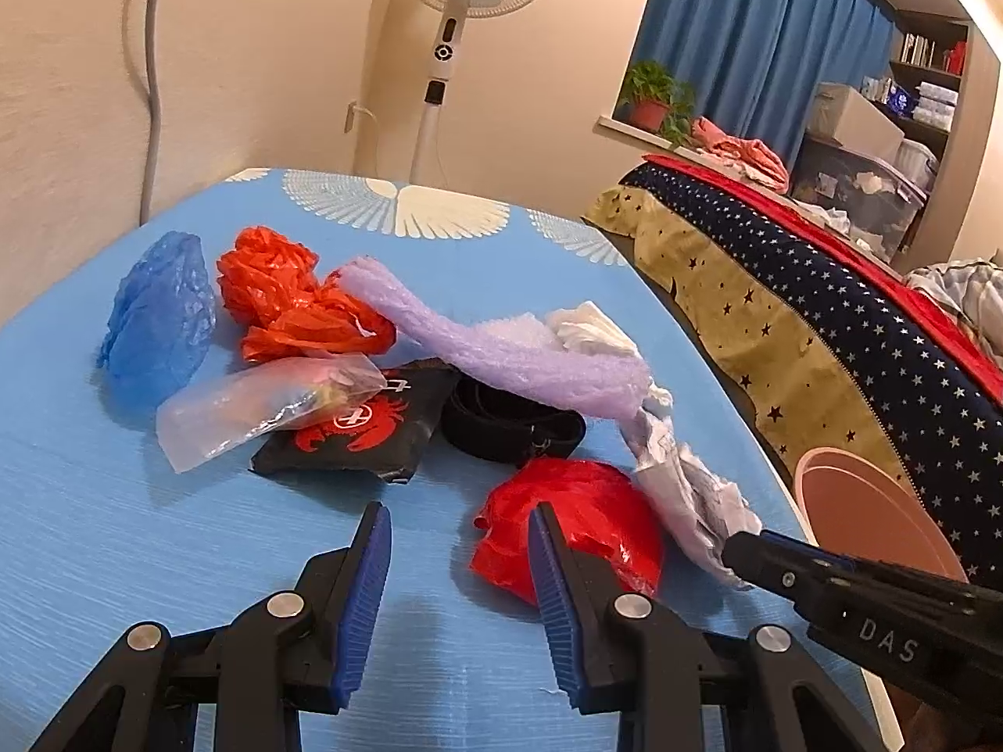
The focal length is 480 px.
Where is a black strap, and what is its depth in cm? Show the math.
Position in the image: (509, 424)
Opposite edges: (443, 407), (574, 451)
Size in the image = sqrt((574 - 443)^2 + (451 - 407)^2) = 138 px
Actual size: about 6.3 cm
Distance = focal length * actual size / size in the image = 480 * 6.3 / 138 = 21.9 cm
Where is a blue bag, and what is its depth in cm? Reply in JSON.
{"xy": [165, 315], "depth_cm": 16.8}
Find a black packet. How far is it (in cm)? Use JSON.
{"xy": [368, 432], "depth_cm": 19.4}
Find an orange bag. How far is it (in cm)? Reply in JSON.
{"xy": [282, 299], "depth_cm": 23.2}
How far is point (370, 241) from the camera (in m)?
0.408
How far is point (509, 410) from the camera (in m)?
0.223
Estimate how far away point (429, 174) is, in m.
1.456
